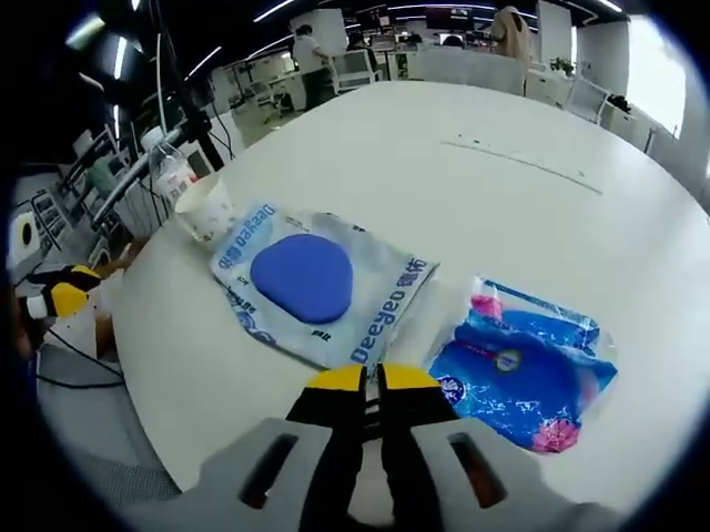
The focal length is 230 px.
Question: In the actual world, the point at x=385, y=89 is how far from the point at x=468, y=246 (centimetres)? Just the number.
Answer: 75.9

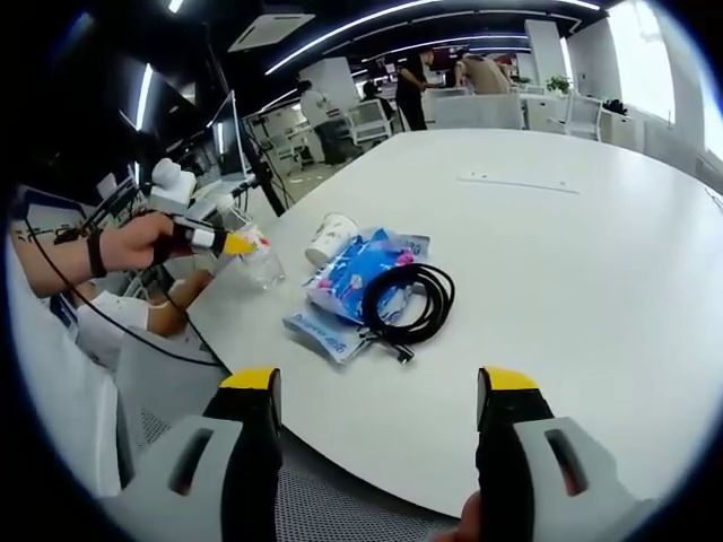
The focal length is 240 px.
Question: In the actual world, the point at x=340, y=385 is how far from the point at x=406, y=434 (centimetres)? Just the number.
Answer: 9.0

